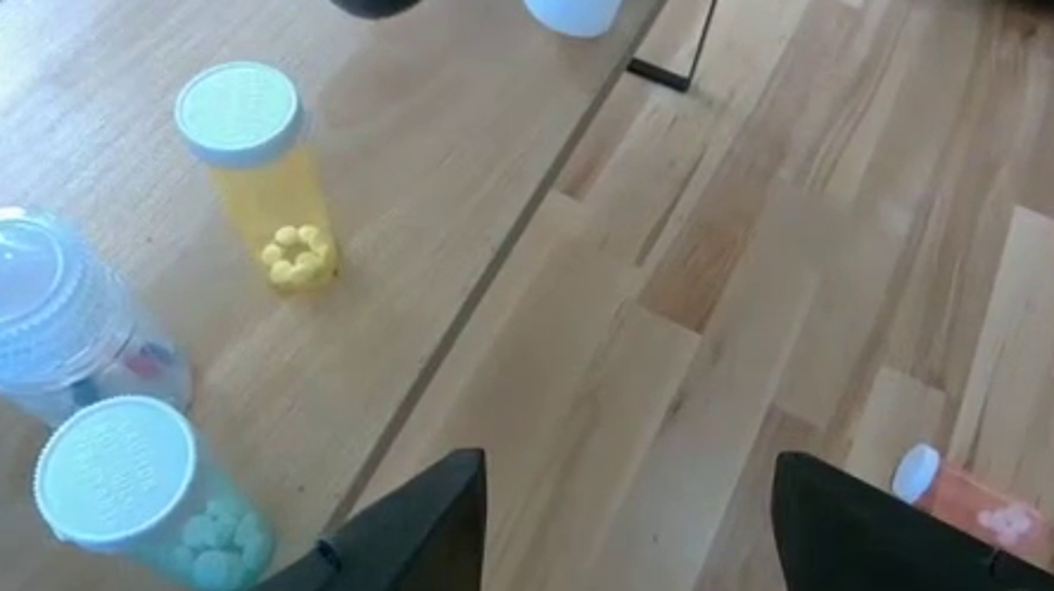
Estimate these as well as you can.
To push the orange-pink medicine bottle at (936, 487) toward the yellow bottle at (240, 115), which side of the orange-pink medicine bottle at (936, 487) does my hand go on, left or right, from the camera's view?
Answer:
Right.
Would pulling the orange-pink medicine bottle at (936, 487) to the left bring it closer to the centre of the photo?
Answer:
Yes.
